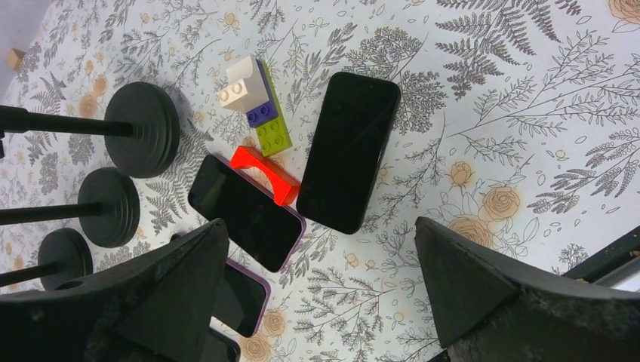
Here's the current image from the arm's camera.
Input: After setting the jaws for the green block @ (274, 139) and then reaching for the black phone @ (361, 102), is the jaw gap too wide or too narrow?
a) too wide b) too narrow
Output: b) too narrow
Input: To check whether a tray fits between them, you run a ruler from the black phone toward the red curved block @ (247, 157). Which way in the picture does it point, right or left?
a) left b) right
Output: a) left
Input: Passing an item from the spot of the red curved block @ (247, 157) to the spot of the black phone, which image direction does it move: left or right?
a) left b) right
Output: b) right
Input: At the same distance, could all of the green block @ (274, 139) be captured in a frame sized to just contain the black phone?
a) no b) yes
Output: b) yes
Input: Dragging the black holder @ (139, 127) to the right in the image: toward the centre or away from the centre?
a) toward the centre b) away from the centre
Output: a) toward the centre
